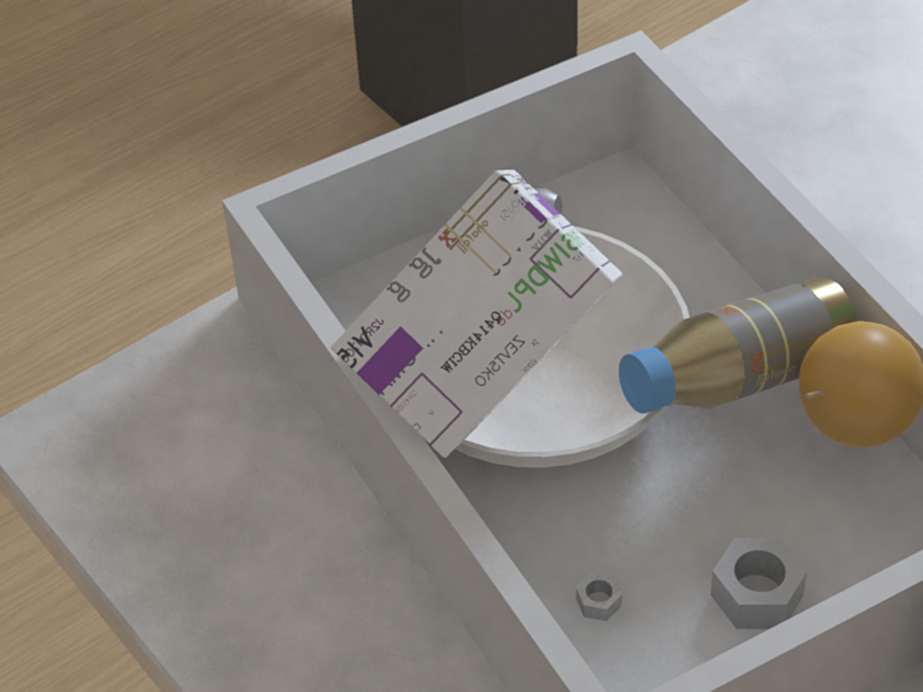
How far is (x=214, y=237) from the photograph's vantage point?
234.3cm

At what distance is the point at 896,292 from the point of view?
41.10 inches

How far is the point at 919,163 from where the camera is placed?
1212 millimetres

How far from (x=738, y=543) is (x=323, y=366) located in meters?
0.22

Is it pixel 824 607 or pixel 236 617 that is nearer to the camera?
pixel 824 607

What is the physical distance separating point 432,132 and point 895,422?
30.2 cm

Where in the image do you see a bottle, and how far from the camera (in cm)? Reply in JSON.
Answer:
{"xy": [735, 348], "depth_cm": 101.3}

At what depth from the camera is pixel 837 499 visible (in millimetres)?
1050

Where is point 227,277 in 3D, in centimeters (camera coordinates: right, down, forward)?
(-25.5, -7.5, 230.2)

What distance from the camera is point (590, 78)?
1168 millimetres

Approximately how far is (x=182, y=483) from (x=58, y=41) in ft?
5.26

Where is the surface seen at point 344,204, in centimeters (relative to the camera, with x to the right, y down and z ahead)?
(-6.3, -7.6, 113.5)

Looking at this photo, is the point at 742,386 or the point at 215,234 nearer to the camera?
the point at 742,386

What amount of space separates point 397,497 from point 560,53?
1.38m

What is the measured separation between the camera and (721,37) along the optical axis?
4.241 ft

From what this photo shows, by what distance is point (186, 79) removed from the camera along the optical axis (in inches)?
99.32

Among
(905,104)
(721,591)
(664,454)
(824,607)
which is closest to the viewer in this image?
(824,607)

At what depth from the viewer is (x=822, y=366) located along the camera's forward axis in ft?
3.28
